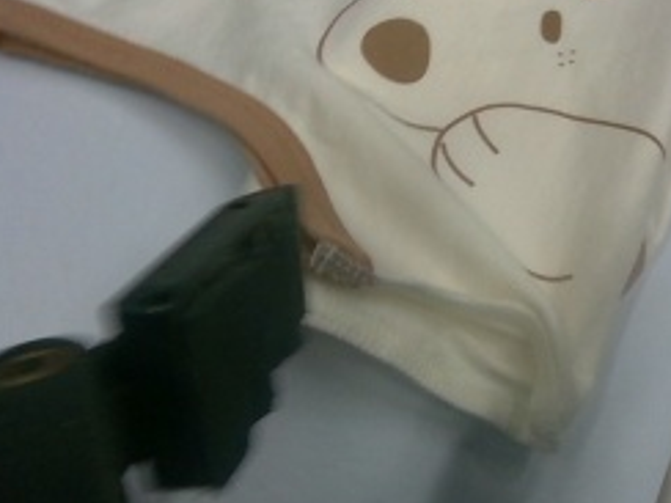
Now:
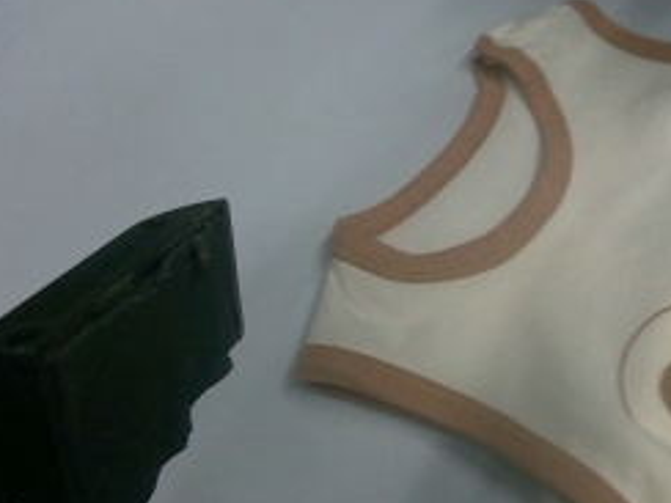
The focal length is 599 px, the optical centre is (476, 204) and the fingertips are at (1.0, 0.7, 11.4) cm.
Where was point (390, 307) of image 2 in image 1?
out of view
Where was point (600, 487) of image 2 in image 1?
[263, 114]
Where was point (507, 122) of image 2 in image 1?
out of view
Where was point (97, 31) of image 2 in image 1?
out of view
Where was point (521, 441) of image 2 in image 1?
[191, 78]
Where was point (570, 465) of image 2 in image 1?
[237, 98]
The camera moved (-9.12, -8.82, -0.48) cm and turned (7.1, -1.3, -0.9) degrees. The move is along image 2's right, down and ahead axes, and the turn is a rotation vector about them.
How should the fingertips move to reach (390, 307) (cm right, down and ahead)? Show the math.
Same point in image 1: out of view, so can't triangulate
Estimated depth ≈ 20.9 cm
Right of the camera = (x − centre x) × depth ÷ focal length = (390 − 476) × 20.9 ÷ 599 = -3.0 cm
Down from the camera = (y − centre y) × depth ÷ focal length = (307 − 204) × 20.9 ÷ 599 = 3.6 cm
Offset = (right, down, depth) − fingertips = (-3.0, 3.6, 20.9) − (1.0, 0.7, 11.4) = (-4.0, 2.9, 9.5) cm
Between the fingers? no
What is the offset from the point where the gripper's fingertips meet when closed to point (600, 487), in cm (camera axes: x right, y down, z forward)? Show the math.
Same point in image 1: (263, 114)
Lens distortion: small
Without the rotation = (263, 114) rotated by (-7.1, 1.3, 0.9) degrees = (281, 186)
Parallax in x = 281 − 600 = -319 px
Pixels from centre = 281 − 476 = -195 px
Depth = (focal length × move right − pixels from centre × move ahead) ÷ parallax = (599 × (-9.12) − (-195) × (-0.48)) ÷ (-319) = (-5462.88 − 93.6) ÷ (-319) = -5556.48 ÷ (-319) = 17.4 cm
Right of the camera = (x − centre x) × depth ÷ focal length = (600 − 476) × 17.4 ÷ 599 = 3.6 cm
Down from the camera = (y − centre y) × depth ÷ focal length = (487 − 204) × 17.4 ÷ 599 = 8.2 cm
Offset = (right, down, depth) − fingertips = (3.6, 8.2, 17.4) − (1.0, 0.7, 11.4) = (2.6, 7.5, 6.0) cm
Between the fingers? no
